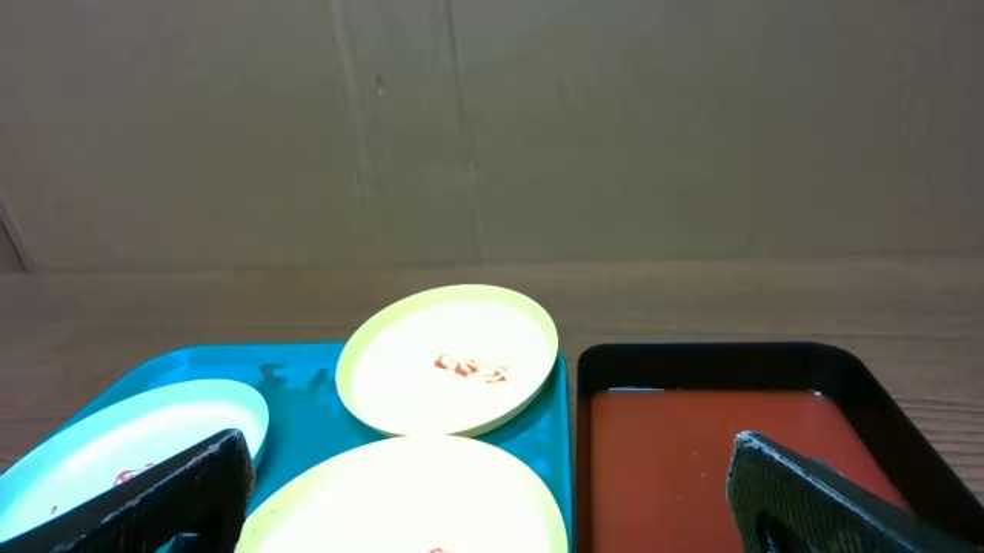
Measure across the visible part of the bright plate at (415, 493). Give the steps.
True size ~ 16.6 cm
Opposite edges: (274, 494), (549, 494)
Size in the image = 549 - 274 = 275 px
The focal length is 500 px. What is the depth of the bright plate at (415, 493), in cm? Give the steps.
Depth = focal length * true size / size in the image = 500 * 16.6 / 275 = 30.2 cm
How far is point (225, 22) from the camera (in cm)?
61.1
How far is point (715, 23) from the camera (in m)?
0.500
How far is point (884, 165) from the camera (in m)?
0.516
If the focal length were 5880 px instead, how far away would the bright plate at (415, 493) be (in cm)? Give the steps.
Depth = focal length * true size / size in the image = 5880 * 16.6 / 275 = 354.9 cm
